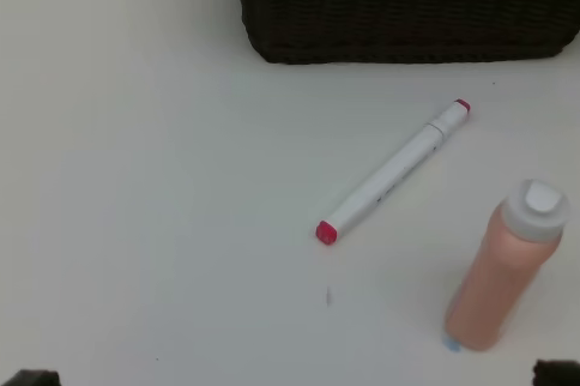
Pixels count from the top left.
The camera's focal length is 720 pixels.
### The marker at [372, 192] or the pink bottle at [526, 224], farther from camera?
The marker.

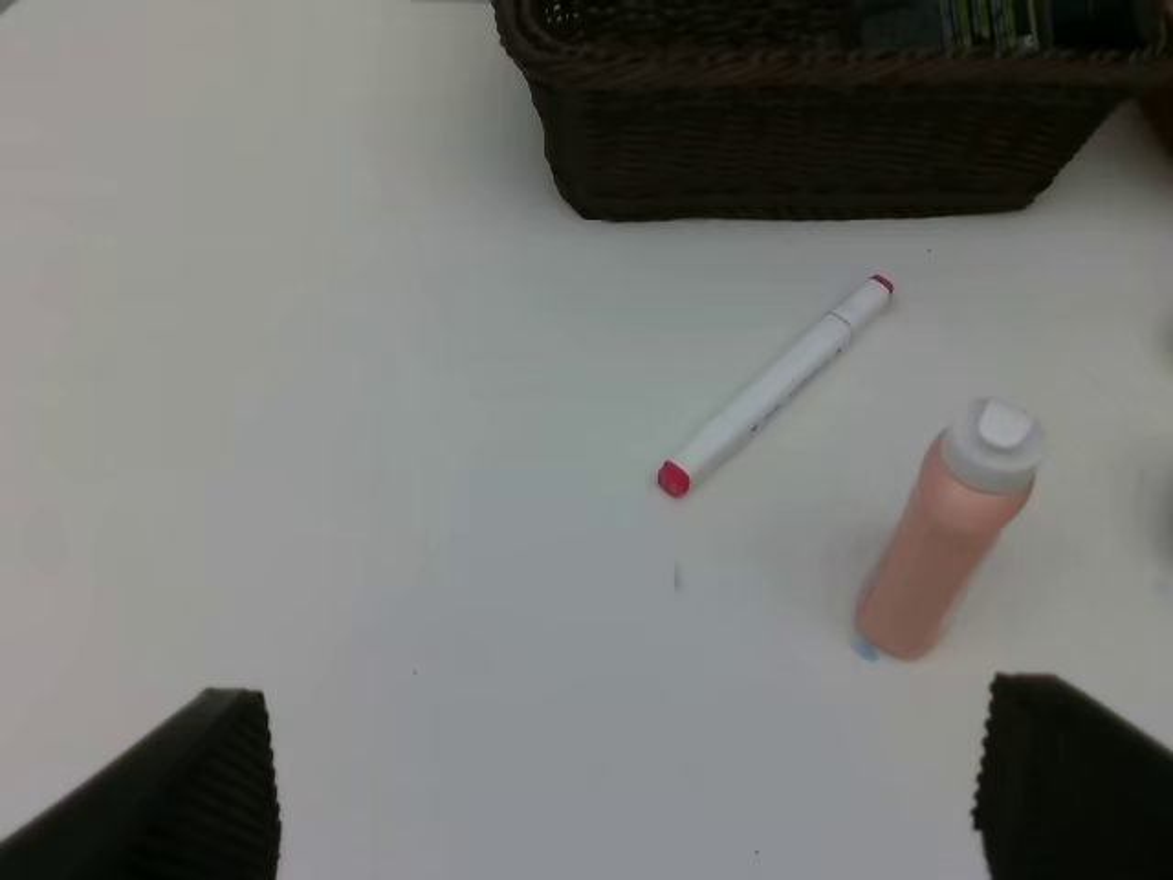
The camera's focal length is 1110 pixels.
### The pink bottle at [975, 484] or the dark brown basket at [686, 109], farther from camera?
The dark brown basket.

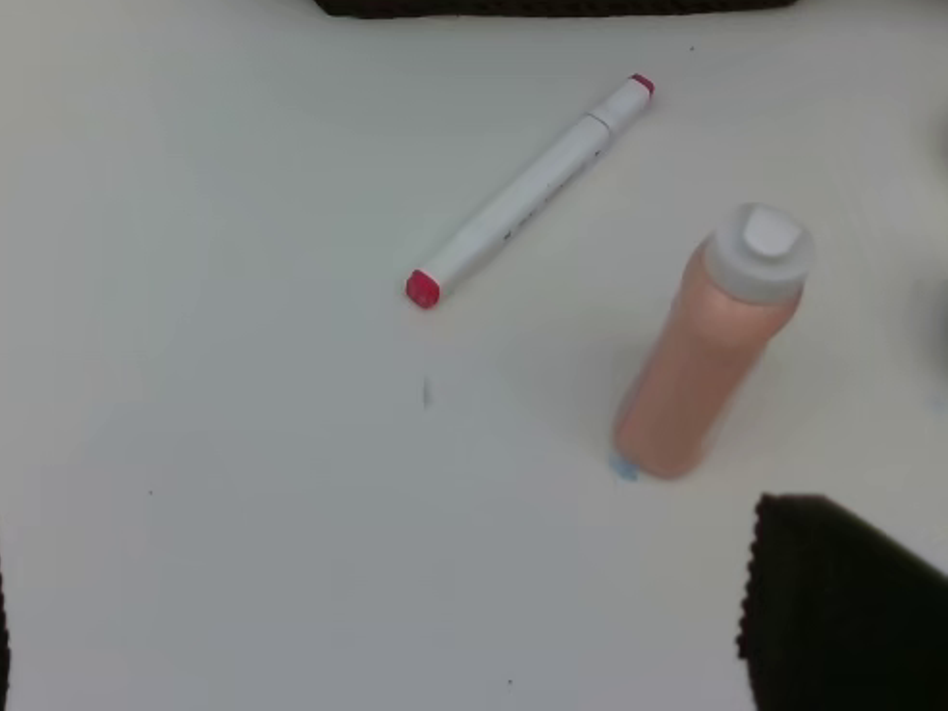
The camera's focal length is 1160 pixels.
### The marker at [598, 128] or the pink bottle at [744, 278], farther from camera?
The marker.

